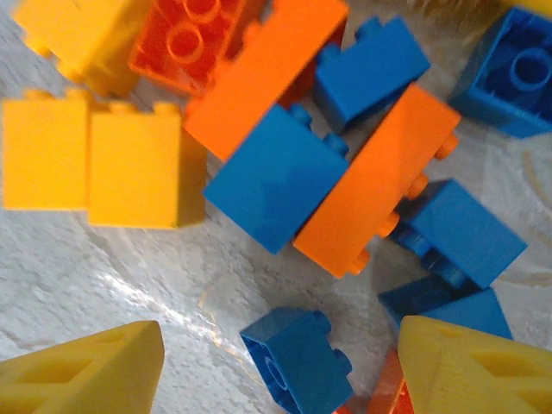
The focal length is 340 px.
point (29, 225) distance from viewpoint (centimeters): 14.9
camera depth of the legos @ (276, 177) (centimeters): 10.9
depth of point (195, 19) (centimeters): 11.8
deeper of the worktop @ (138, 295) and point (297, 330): worktop @ (138, 295)
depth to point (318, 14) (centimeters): 10.7
